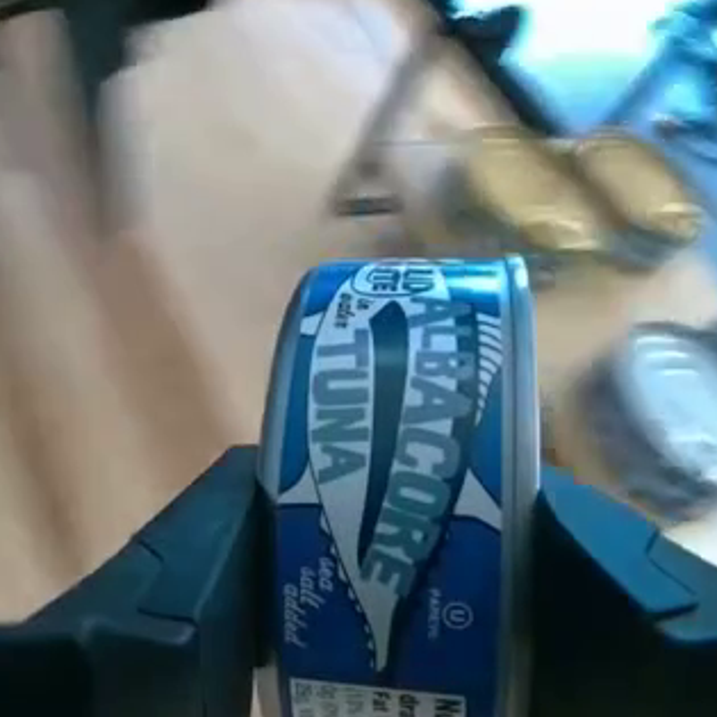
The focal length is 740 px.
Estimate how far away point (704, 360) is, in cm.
34.2
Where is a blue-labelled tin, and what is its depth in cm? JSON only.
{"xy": [399, 442], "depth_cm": 8.4}
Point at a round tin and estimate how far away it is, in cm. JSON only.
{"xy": [681, 429], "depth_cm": 30.7}
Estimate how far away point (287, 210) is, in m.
0.413
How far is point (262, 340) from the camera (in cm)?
35.2
